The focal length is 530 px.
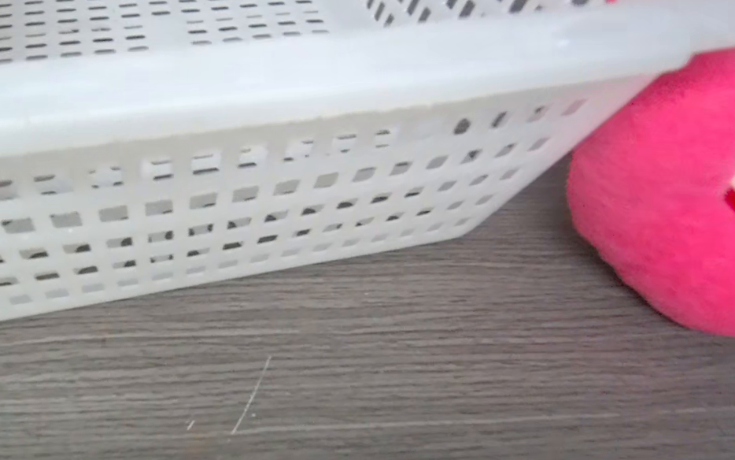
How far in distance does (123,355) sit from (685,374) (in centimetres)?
18.5

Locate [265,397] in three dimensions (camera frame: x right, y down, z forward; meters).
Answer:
(-0.032, 0.048, 0.157)

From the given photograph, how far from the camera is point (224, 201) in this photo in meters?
0.13

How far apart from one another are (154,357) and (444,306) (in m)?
0.10

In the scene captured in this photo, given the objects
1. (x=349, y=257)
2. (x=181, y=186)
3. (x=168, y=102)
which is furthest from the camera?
(x=349, y=257)

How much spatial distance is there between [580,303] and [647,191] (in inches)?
1.89

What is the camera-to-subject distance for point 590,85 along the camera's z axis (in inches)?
5.69

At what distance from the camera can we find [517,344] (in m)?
0.19

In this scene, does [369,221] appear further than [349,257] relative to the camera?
No

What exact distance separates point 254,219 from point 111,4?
19.5 cm

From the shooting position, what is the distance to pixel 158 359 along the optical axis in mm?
155

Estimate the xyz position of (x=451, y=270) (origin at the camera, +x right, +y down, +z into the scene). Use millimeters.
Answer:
(28, 15, 205)

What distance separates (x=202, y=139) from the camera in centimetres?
10.4

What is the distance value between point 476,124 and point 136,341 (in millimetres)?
115

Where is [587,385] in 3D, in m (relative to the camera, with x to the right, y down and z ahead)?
(0.068, 0.048, 0.188)

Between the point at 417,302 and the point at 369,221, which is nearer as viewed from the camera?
the point at 369,221

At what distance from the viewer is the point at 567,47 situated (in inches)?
4.52

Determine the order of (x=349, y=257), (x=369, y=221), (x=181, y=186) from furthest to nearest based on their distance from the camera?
1. (x=349, y=257)
2. (x=369, y=221)
3. (x=181, y=186)

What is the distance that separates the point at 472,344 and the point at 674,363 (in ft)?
0.22

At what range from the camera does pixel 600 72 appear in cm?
12.0

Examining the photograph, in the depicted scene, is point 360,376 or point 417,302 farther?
point 417,302

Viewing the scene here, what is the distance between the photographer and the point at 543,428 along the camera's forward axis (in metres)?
0.17

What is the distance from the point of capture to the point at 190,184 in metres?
0.12
